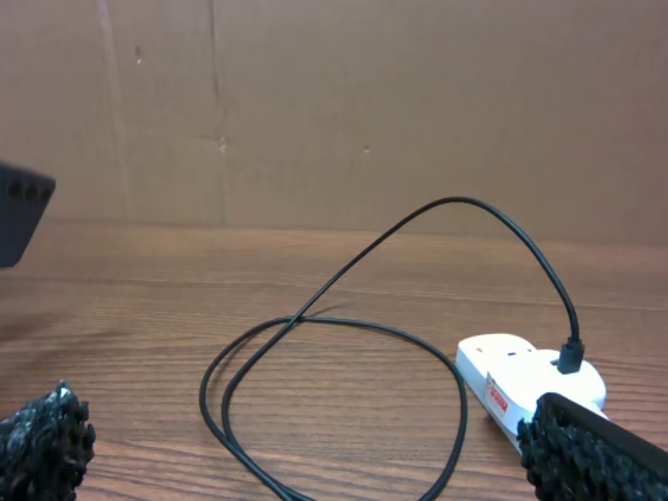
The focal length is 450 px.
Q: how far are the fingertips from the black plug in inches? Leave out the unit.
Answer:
9.7
